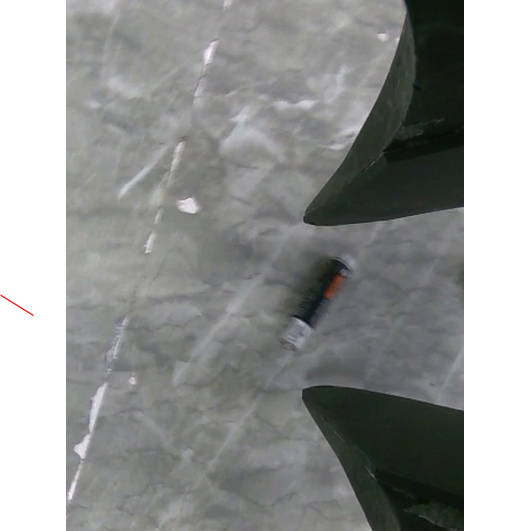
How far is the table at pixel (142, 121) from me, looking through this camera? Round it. 6 inches
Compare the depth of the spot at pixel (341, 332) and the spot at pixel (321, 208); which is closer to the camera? the spot at pixel (321, 208)
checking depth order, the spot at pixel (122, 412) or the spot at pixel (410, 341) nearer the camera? the spot at pixel (122, 412)
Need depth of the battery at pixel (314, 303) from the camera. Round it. 7 inches
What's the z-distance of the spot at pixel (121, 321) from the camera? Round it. 6 inches
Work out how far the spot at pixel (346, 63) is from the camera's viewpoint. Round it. 7 inches
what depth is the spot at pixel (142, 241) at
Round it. 6 inches
